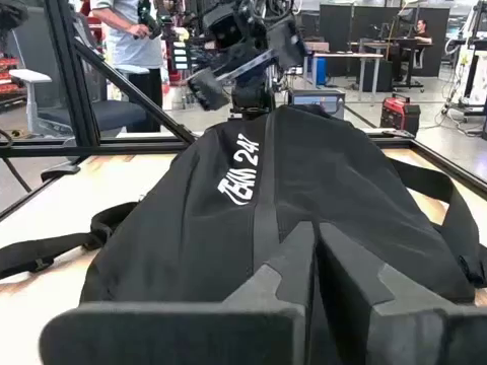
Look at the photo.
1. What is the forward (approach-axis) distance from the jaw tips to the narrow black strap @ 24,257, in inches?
7.9
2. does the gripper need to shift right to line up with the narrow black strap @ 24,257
no
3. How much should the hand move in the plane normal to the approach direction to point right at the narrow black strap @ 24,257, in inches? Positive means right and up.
[-11.4, -5.5]
